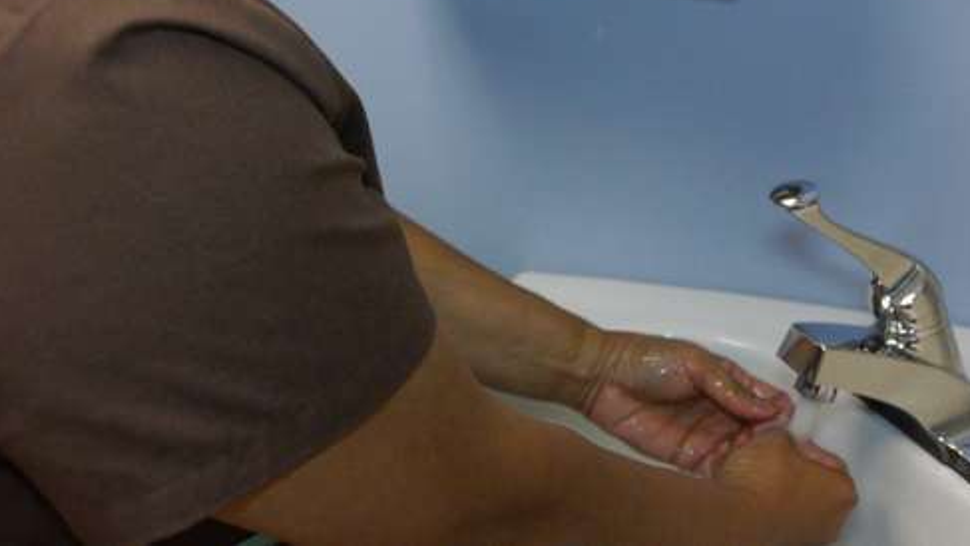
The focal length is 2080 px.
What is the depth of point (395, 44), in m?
1.332
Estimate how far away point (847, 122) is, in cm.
126.5
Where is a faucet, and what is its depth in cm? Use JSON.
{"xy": [901, 357], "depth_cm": 118.6}
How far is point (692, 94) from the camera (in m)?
1.289
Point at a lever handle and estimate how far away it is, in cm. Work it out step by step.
Position in the image: (843, 236)
Edge pixels: (775, 188), (905, 275)
Apparent size = √((905 - 775)² + (275 - 188)²) = 156 px
True size ≈ 9.0 cm
Distance = focal length × true size / apparent size = 2080 × 9.0 / 156 = 120.0 cm
